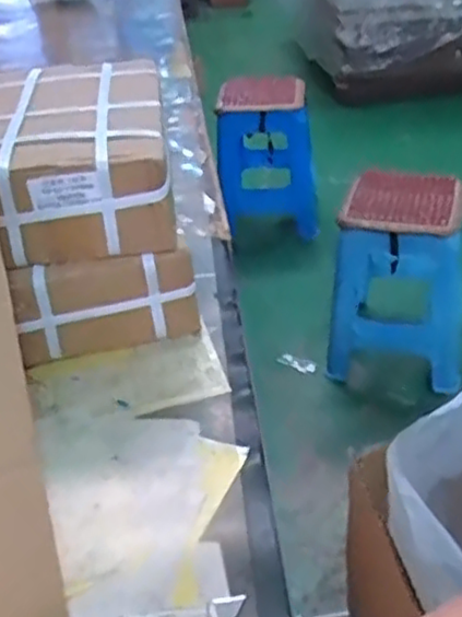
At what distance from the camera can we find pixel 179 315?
2.857 ft

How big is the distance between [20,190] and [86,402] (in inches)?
9.05

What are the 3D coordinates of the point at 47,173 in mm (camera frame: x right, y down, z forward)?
(-184, -136, 770)

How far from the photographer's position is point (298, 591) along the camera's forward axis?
1.431 metres

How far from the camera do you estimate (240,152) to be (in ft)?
8.053

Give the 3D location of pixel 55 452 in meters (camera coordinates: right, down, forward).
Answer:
(-0.172, 0.141, 0.750)

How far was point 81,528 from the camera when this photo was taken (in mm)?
663

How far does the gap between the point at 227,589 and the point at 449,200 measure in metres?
1.284

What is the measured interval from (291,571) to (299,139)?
1.379 meters

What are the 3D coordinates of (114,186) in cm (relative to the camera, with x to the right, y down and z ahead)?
(-11.9, -12.4, 77.6)

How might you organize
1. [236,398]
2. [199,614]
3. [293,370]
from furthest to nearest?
[293,370]
[236,398]
[199,614]

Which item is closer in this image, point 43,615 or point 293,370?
point 43,615

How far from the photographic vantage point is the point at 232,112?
7.748ft

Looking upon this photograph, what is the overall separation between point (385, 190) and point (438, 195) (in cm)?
14.9

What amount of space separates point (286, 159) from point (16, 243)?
5.623 feet

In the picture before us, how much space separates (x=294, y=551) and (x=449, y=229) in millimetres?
773

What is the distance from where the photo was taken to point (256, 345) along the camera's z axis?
1.879 meters

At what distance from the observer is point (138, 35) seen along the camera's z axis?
2059 millimetres

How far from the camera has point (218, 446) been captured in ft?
2.432

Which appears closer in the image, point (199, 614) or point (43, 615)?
point (43, 615)

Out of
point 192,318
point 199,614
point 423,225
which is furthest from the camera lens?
point 423,225

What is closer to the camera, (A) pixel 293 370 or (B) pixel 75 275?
(B) pixel 75 275

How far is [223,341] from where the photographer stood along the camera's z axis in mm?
871
